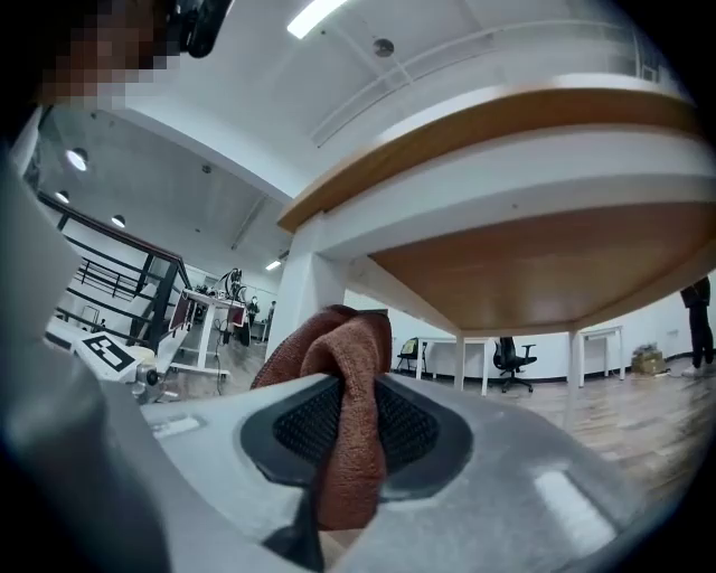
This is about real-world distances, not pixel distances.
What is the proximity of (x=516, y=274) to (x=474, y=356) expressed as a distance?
3059 millimetres

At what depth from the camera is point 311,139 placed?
2.09 metres

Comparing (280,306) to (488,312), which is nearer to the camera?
(280,306)

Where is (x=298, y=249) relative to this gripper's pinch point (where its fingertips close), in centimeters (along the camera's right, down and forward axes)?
(-5.5, -9.3, 5.3)

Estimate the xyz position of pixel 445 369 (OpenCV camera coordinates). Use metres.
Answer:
(1.567, 1.478, 2.722)

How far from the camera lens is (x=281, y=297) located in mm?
159

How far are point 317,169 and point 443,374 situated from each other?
4.03 metres

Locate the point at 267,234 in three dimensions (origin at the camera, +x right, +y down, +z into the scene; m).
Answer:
(-2.886, -1.714, 4.751)

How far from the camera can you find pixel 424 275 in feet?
0.93

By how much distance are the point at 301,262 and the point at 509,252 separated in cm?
25.0

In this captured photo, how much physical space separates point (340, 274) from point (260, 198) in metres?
4.43

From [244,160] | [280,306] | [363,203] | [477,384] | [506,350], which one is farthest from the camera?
[477,384]

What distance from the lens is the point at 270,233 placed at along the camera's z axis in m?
4.67

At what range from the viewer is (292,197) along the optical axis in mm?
1840

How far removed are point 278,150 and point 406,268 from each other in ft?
8.27

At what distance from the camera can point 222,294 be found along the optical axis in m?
1.36

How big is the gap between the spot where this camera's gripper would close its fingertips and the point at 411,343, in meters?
3.21

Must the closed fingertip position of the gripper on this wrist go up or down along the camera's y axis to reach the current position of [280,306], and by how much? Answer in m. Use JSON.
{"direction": "up", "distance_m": 0.036}

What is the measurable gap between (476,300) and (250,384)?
1911 millimetres

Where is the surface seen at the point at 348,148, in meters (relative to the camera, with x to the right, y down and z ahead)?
(-0.187, -2.249, 2.223)

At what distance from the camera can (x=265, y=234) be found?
473.2cm

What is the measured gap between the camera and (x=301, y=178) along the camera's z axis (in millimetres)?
1953

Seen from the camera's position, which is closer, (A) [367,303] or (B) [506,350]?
(B) [506,350]

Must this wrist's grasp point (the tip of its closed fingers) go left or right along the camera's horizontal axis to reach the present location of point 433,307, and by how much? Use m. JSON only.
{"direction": "right", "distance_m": 0.228}

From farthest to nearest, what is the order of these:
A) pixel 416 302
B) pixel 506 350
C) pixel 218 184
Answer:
pixel 218 184 > pixel 506 350 > pixel 416 302

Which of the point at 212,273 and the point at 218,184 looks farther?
the point at 212,273

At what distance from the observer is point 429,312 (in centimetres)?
45.1
